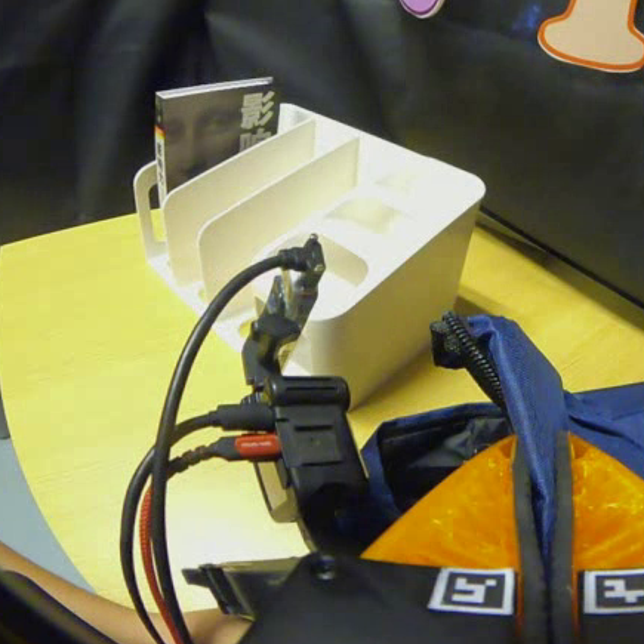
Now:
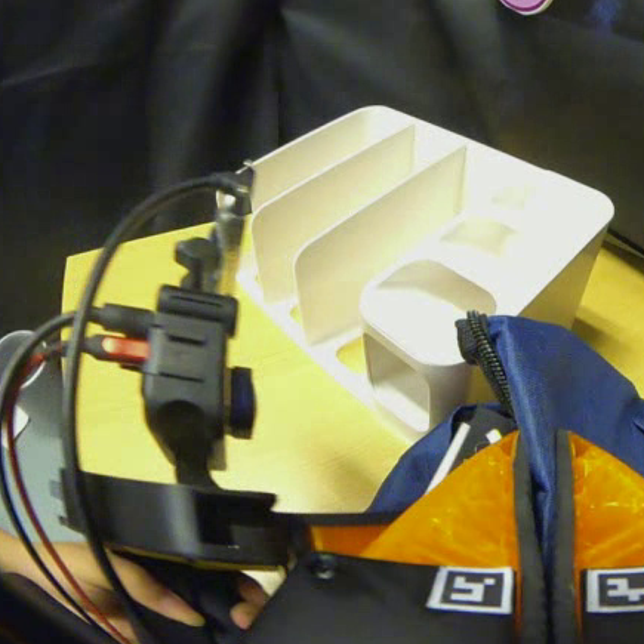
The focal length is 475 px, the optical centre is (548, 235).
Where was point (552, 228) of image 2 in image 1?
[432, 209]
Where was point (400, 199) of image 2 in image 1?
[296, 183]
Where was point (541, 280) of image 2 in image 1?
[409, 250]
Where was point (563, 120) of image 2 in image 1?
[451, 114]
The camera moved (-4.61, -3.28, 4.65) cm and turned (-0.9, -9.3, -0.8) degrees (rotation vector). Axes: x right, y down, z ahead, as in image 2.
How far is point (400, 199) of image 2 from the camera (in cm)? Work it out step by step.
In image 1: (296, 183)
Lens distortion: too large to triangulate
Estimated depth ≈ 43.2 cm
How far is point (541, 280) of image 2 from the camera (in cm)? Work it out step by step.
In image 1: (409, 250)
Lens distortion: too large to triangulate
Estimated depth ≈ 33.8 cm
